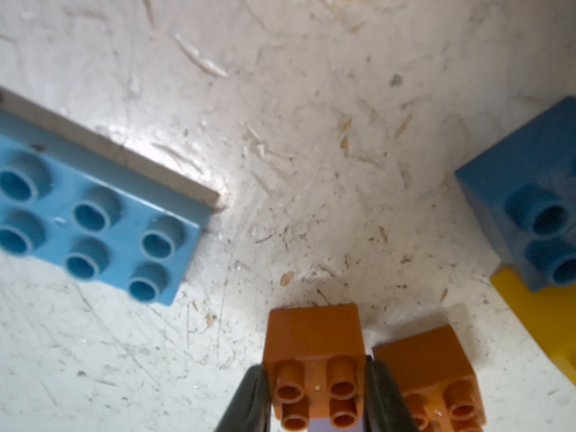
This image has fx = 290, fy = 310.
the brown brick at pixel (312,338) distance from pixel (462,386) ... 5.1 cm
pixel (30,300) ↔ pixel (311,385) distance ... 10.0 cm
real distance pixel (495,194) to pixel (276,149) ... 5.6 cm
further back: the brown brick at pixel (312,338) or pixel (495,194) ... the brown brick at pixel (312,338)
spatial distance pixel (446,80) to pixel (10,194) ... 10.9 cm
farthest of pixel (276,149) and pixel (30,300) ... pixel (30,300)
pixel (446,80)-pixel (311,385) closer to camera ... pixel (446,80)
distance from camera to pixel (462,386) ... 8.8 cm
